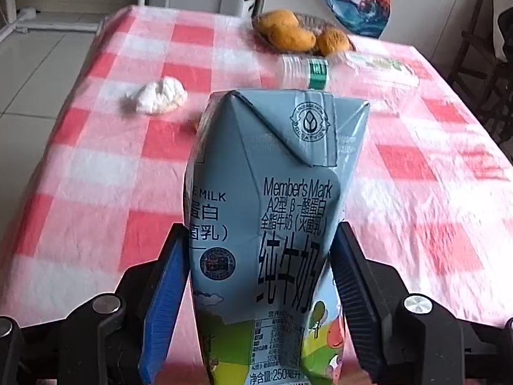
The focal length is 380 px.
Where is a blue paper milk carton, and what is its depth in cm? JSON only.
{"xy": [269, 248], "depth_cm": 10.3}
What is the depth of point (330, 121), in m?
0.10
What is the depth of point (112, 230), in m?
0.23
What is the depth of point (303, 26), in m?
0.53
